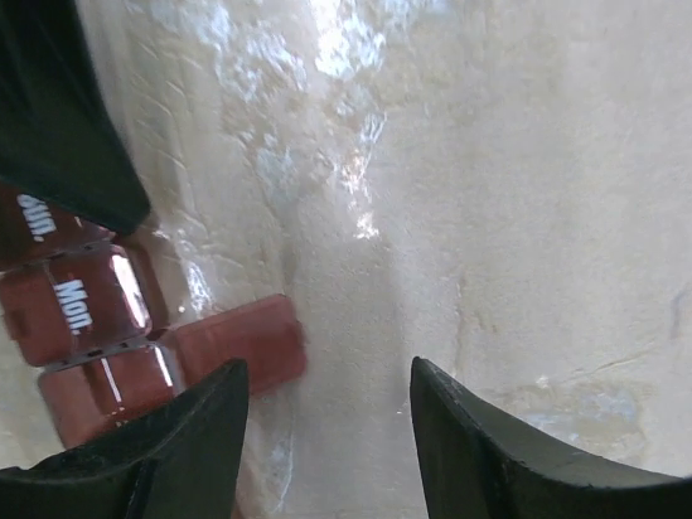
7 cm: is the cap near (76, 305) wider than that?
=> no
